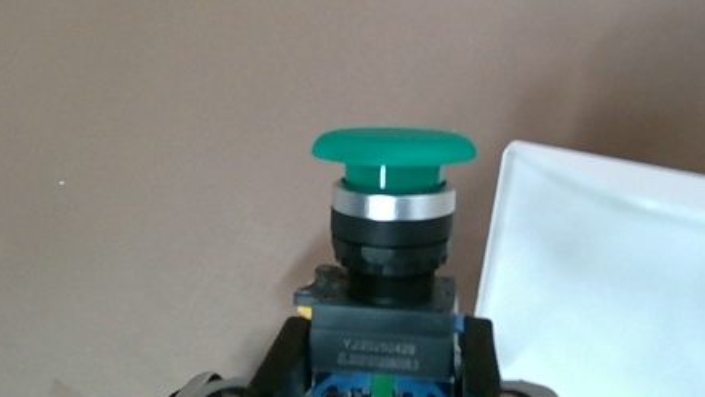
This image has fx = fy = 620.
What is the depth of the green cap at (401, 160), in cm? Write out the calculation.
Physical size ≈ 3.4 cm
Endpoints: (318, 158), (459, 163)
Size in the image = √((459 − 318)² + (163 − 158)²) = 141 px
Distance = focal length × physical size ÷ size in the image = 620 × 3.4 ÷ 141 = 15.0 cm
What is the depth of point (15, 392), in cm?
57.3
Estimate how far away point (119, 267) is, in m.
0.506
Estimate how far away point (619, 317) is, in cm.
34.1
